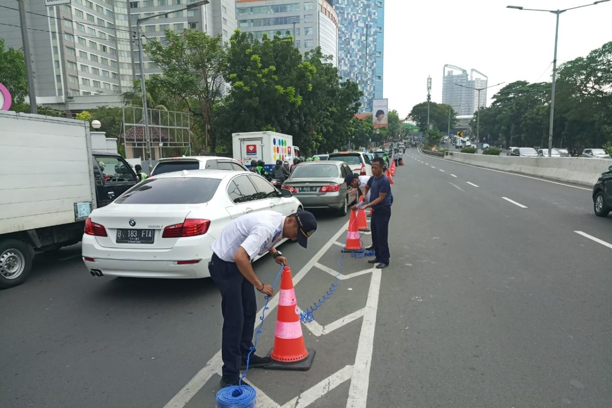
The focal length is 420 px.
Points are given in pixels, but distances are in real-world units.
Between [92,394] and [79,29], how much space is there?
282 ft

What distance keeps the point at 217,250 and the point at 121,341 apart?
1784 mm

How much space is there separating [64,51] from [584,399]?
85370mm

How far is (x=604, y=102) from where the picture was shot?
50.1 meters

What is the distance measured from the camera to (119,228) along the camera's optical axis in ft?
16.5

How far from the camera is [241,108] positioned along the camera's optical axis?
957 inches

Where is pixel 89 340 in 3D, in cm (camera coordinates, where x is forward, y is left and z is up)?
(409, 211, -133)

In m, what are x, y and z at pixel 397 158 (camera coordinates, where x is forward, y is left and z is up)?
(39.12, -8.48, 4.20)

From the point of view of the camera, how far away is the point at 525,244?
7707mm

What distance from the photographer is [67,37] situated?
2837 inches

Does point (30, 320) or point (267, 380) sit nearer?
point (267, 380)

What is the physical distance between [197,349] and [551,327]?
3429mm

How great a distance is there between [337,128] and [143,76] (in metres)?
24.4

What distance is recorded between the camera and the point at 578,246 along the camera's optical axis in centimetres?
746

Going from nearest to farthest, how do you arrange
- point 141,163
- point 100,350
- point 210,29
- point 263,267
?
1. point 100,350
2. point 263,267
3. point 141,163
4. point 210,29

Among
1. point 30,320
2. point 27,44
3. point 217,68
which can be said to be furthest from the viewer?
point 217,68

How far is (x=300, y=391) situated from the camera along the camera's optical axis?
3.15m

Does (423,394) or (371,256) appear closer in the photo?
(423,394)

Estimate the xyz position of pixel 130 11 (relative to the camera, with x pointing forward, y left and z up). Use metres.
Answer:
(78.38, 32.68, 35.82)

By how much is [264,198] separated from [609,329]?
4.71 metres

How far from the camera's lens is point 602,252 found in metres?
6.95

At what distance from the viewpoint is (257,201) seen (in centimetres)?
649

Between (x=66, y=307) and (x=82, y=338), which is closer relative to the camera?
(x=82, y=338)
